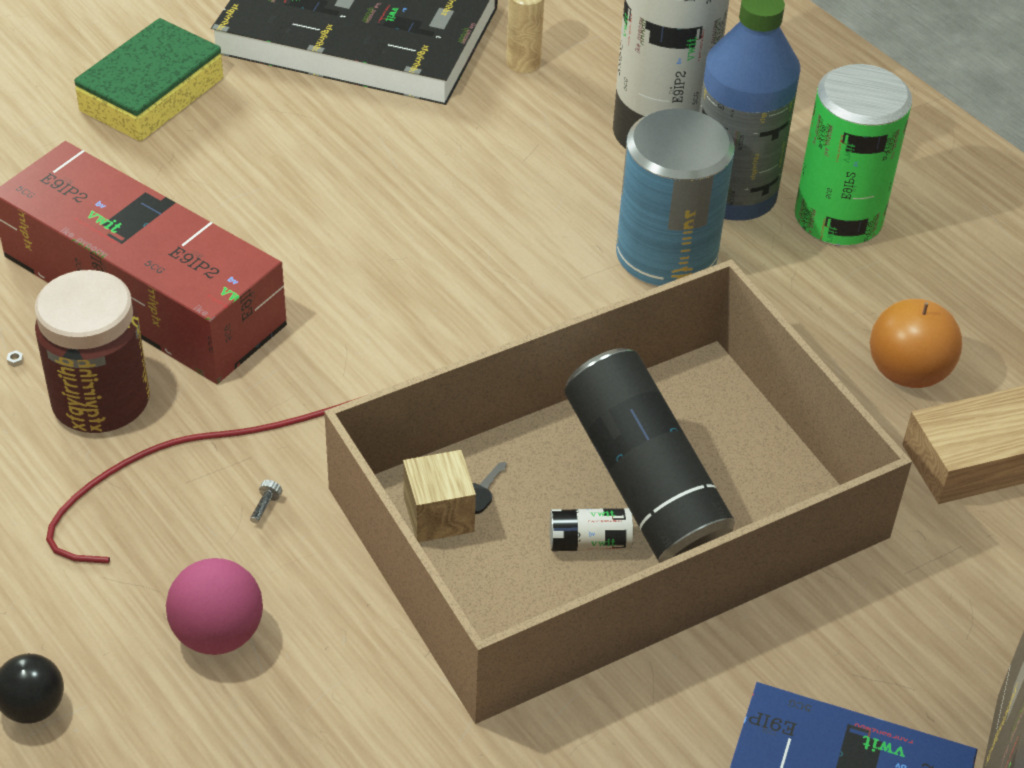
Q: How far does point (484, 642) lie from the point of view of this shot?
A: ~106 centimetres
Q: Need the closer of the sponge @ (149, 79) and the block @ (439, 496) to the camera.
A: The block
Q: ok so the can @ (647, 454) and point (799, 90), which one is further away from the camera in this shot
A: Point (799, 90)
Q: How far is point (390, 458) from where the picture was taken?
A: ~123 centimetres
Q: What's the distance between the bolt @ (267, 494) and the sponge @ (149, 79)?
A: ~41 centimetres
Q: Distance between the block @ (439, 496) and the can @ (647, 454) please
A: ~13 centimetres
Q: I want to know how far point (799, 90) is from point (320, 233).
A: ~41 centimetres
